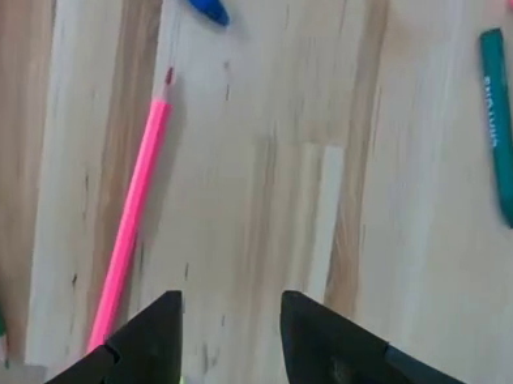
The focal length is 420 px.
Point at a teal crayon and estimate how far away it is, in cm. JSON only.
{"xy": [497, 98], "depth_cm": 18.9}
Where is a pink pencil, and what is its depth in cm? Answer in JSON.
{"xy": [158, 116], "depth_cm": 18.1}
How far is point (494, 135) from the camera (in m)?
0.192
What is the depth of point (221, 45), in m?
0.183
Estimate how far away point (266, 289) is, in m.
0.193
